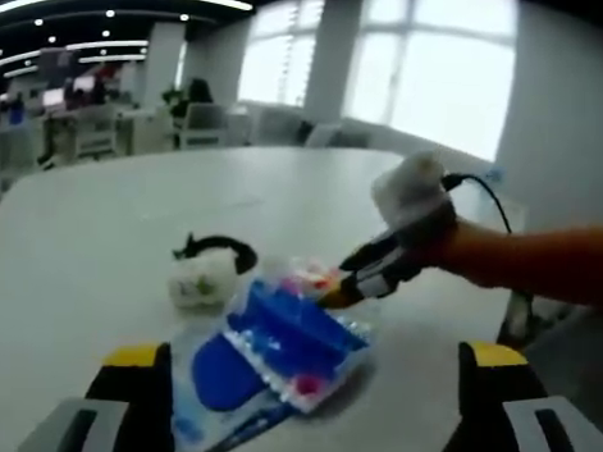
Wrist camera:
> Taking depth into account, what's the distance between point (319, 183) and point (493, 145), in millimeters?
1906
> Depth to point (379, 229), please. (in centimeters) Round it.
62
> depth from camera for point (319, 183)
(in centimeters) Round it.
88
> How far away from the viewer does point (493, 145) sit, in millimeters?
1815
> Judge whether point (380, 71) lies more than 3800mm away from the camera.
No.
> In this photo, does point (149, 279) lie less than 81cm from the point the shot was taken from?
Yes.
